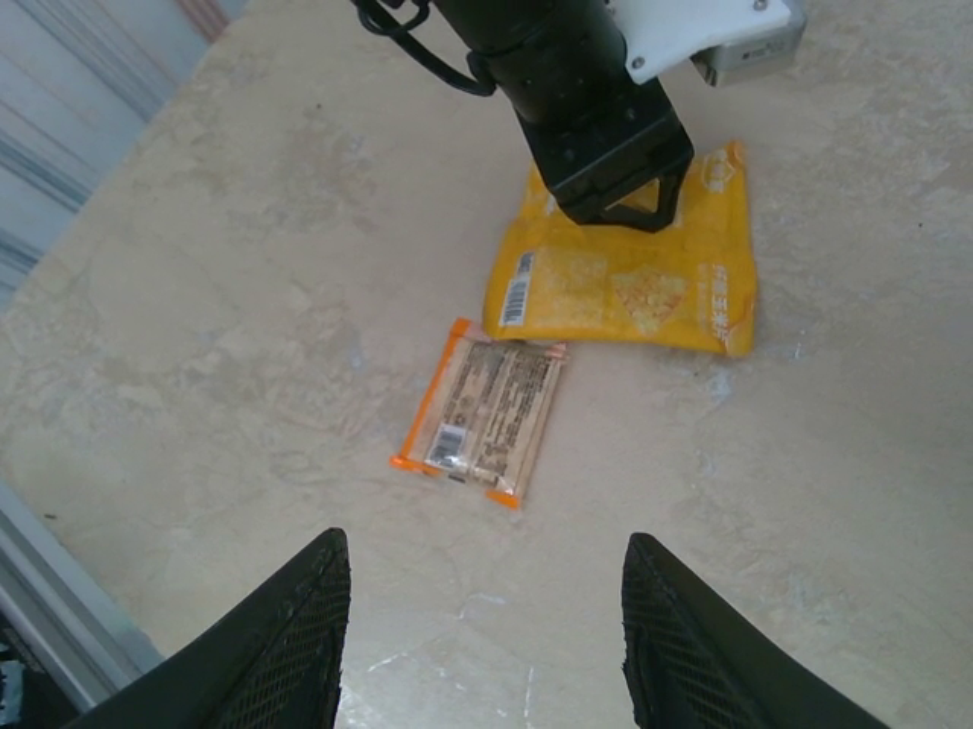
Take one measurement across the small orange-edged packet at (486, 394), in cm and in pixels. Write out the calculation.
Actual span: about 8.5 cm
Edge pixels: (456, 480), (505, 341)
Span in the image = sqrt((505 - 456)^2 + (480 - 341)^2) = 147 px
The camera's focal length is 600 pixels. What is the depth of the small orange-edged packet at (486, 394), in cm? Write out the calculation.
Depth = focal length * actual span / span in the image = 600 * 8.5 / 147 = 34.7 cm
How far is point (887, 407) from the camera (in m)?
0.296
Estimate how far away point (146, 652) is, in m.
0.366
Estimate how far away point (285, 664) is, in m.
0.073
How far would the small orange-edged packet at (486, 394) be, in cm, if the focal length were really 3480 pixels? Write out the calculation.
Depth = focal length * actual span / span in the image = 3480 * 8.5 / 147 = 201.2 cm
